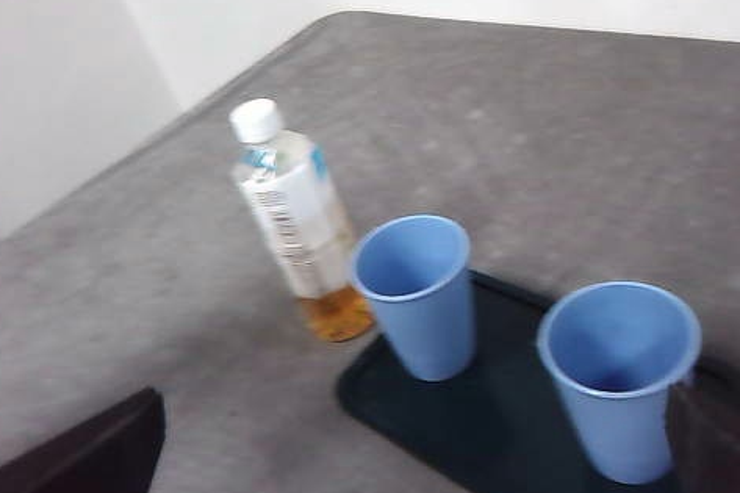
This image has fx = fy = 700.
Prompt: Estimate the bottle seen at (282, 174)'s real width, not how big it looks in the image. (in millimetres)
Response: About 61 millimetres.

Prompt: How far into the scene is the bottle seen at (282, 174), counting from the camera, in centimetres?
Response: It's roughly 48.4 centimetres from the lens.

